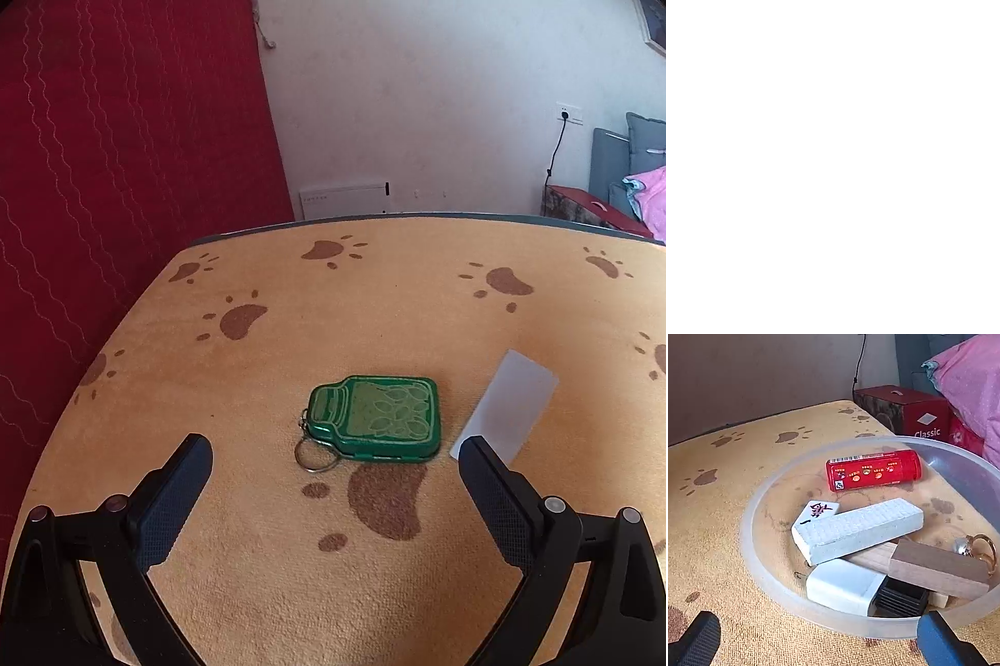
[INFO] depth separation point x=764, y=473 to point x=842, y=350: 115.9 cm.
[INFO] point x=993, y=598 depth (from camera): 12.2 cm.
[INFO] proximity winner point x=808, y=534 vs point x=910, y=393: Point x=808, y=534.
